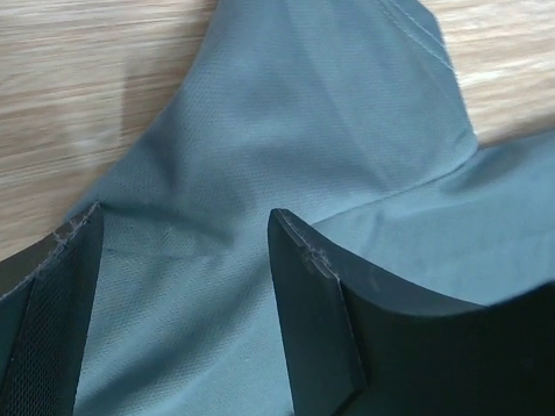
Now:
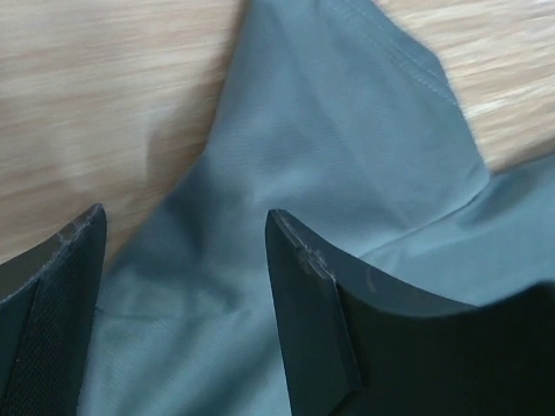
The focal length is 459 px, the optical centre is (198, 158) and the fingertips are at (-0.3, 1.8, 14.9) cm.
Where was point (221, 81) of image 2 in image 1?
[207, 22]
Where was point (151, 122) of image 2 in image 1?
[132, 57]
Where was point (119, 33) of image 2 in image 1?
out of view
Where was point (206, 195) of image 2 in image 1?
[181, 135]
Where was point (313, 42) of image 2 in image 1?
out of view
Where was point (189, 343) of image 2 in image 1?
[156, 282]
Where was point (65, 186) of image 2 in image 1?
[39, 115]
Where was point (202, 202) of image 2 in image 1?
[177, 141]
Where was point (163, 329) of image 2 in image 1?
[130, 265]
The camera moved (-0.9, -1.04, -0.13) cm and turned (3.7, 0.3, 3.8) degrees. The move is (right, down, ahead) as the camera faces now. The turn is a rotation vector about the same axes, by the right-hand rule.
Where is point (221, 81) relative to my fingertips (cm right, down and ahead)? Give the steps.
Match in image 1: (207, 22)
Lens distortion: small
Without the rotation = (207, 22) rotated by (-3.7, -0.3, -3.8) degrees = (197, 53)
Disparity in y = 53 − 81 = -28 px
Pixels from centre = 53 − 158 = -105 px
Depth = (focal length × move down − pixels from centre × move ahead) / disparity = (459 × (-1.04) − (-105) × (-0.13)) / (-28) = (-477.36 − 13.65) / (-28) = -491.01 / (-28) = 17.5 cm
Right of the camera = (x − centre x) × depth / focal length = (221 − 198) × 17.5 / 459 = 0.9 cm
Down from the camera = (y − centre y) × depth / focal length = (81 − 158) × 17.5 / 459 = -2.9 cm
Offset = (right, down, depth) − fingertips = (0.9, -2.9, 17.5) − (-0.3, 1.8, 14.9) = (1.2, -4.7, 2.6) cm
Between the fingers? no
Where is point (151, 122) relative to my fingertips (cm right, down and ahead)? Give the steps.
Match in image 1: (132, 57)
Lens distortion: small
Without the rotation = (132, 57) rotated by (-3.7, -0.3, -3.8) degrees = (125, 92)
Disparity in y = 92 − 122 = -30 px
Pixels from centre = 92 − 158 = -66 px
Depth = (focal length × move down − pixels from centre × move ahead) / disparity = (459 × (-1.04) − (-66) × (-0.13)) / (-30) = (-477.36 − 8.58) / (-30) = -485.94 / (-30) = 16.2 cm
Right of the camera = (x − centre x) × depth / focal length = (151 − 198) × 16.2 / 459 = -1.7 cm
Down from the camera = (y − centre y) × depth / focal length = (122 − 158) × 16.2 / 459 = -1.3 cm
Offset = (right, down, depth) − fingertips = (-1.7, -1.3, 16.2) − (-0.3, 1.8, 14.9) = (-1.4, -3.1, 1.3) cm
Between the fingers? no
